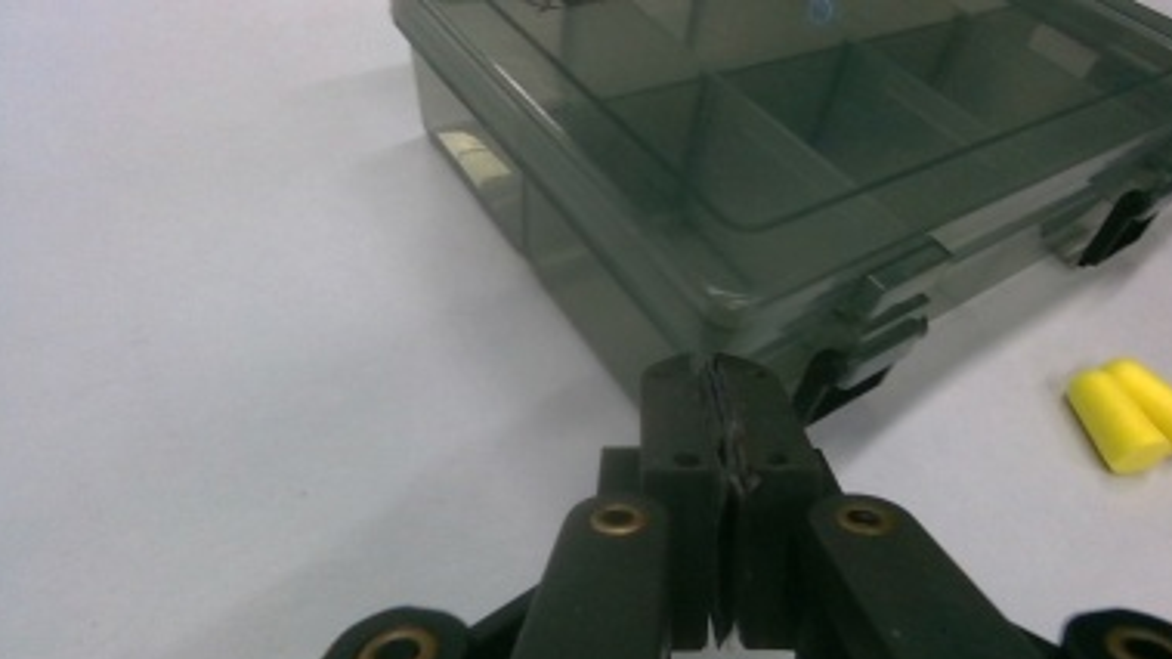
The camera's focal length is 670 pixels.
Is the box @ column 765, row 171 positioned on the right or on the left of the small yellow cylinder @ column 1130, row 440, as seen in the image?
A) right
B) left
B) left
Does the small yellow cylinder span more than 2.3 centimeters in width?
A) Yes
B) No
B) No
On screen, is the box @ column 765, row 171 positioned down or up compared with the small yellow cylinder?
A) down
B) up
B) up
